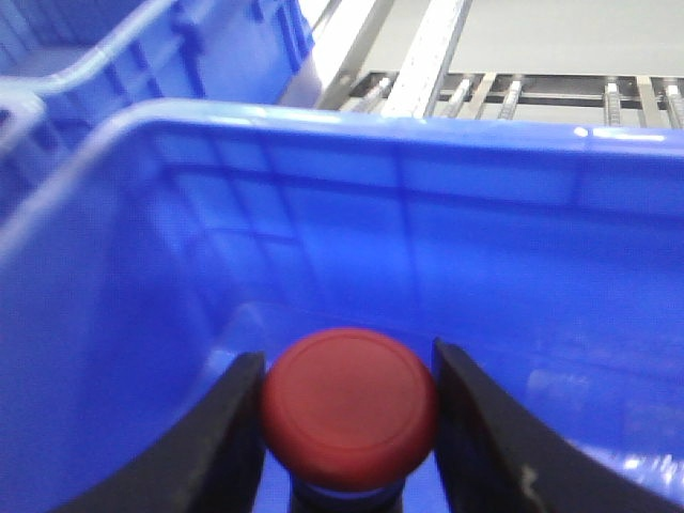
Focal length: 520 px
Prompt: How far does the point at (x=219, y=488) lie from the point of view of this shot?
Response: 67 mm

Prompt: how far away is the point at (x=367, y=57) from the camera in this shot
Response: 581 mm

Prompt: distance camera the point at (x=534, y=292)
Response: 251 mm

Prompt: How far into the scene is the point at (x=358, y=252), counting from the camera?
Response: 274 mm

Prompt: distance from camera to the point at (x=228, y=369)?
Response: 103 mm

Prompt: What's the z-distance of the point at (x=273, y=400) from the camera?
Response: 95 mm

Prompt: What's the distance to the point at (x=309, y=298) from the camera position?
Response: 328 mm

